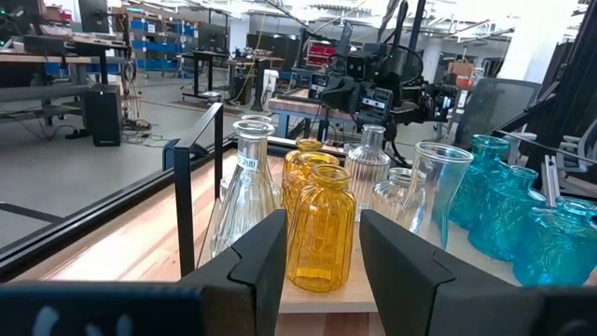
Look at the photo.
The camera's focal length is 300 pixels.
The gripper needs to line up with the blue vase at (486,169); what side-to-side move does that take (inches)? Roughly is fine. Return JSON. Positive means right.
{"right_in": 9}

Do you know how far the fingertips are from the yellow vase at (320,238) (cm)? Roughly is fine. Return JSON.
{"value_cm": 17}

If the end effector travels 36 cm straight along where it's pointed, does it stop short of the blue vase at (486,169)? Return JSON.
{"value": false}

